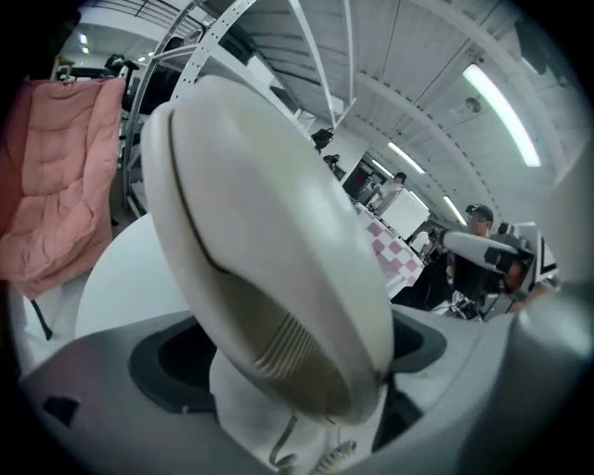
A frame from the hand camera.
Is pixel 417,220 at less than 0.4m from the camera? -> No
Say the depth of pixel 390,226. -> 0.903m
Pixel 382,212 — depth? -> 0.906m
Find the depth of pixel 415,219. -> 0.823m
What is the direct line distance between pixel 390,226 and pixel 382,212? -> 0.115m
